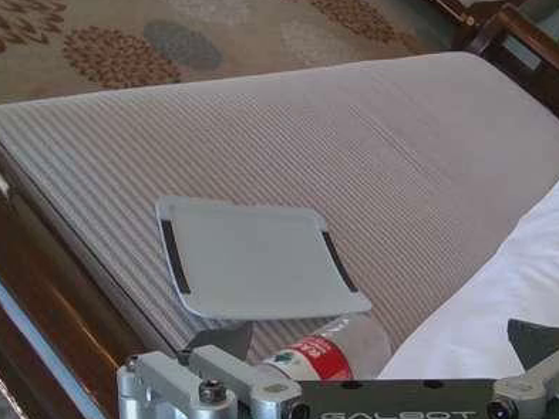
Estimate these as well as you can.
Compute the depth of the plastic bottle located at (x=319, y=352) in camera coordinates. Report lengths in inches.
It's roughly 17 in from the lens.

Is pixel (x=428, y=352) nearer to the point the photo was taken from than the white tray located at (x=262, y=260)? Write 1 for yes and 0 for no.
1

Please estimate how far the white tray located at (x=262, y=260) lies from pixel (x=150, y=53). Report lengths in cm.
I'd say 122 cm.

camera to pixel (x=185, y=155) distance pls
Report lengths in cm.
The depth is 63 cm.

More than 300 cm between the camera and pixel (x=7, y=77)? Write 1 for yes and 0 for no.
0

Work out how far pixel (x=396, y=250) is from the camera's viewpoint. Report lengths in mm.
Depth: 676 mm.

